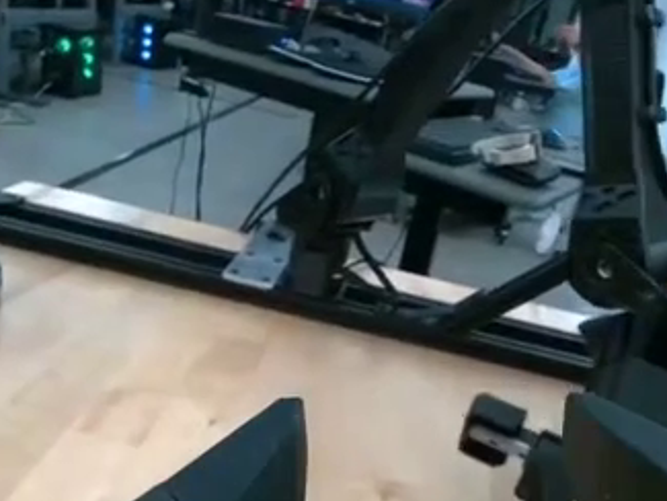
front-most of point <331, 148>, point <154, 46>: Point <331, 148>.
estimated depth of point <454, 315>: 62.1 cm.
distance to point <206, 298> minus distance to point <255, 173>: -317.6 cm.
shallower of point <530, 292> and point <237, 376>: Point <237, 376>.
